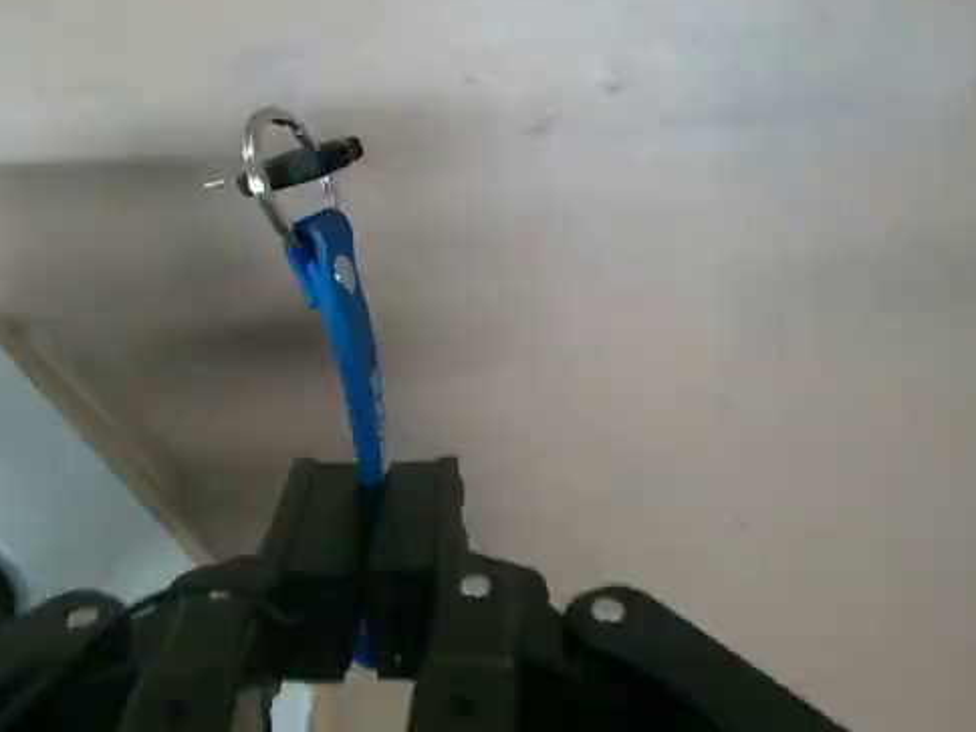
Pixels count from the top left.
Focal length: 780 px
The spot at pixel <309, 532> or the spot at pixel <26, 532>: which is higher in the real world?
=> the spot at pixel <309, 532>
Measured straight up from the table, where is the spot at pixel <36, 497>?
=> around 5.8 cm
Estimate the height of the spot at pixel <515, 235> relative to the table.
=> around 0.0 cm
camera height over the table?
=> around 35.1 cm
